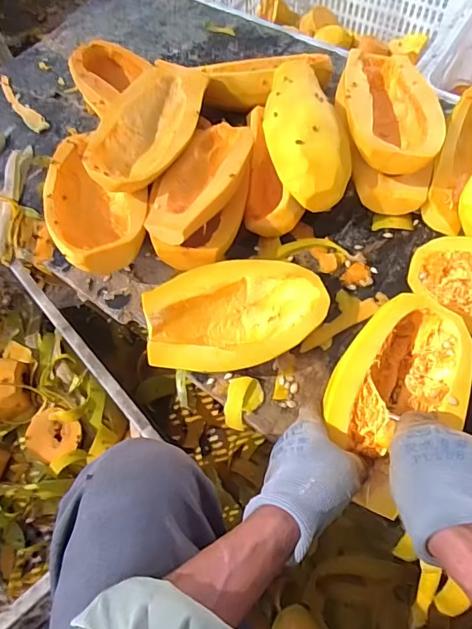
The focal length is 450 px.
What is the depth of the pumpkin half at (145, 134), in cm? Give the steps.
Opposite edges: (198, 69), (101, 186)
Physical size ≈ 20.0 cm
Size in the image = √((198 - 101)² + (186 - 69)²) = 152 px
Distance = focal length · physical size / size in the image = 450 · 20.0 / 152 = 59.2 cm
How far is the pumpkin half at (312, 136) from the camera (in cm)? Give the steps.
Opposite edges: (281, 63), (330, 209)
Physical size ≈ 20.0 cm
Size in the image = √((330 - 281)² + (209 - 63)²) = 154 px
Distance = focal length · physical size / size in the image = 450 · 20.0 / 154 = 58.4 cm
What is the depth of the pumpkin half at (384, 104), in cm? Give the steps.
Opposite edges: (392, 54), (392, 175)
Physical size ≈ 16.0 cm
Size in the image = 175 - 54 = 121 px
Distance = focal length · physical size / size in the image = 450 · 16.0 / 121 = 59.5 cm
